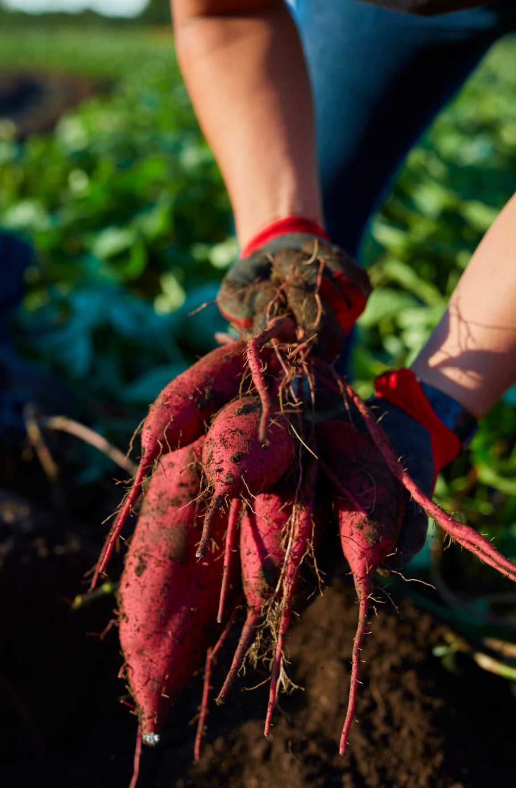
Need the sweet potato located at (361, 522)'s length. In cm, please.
21.3 cm.

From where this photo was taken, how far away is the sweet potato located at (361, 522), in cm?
43.7 cm, roughly.

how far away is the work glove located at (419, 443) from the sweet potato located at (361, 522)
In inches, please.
3.1 in

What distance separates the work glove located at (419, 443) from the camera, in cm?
It's about 47.6 cm away.

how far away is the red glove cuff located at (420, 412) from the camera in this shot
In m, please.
The camera is 0.488 m from the red glove cuff located at (420, 412).

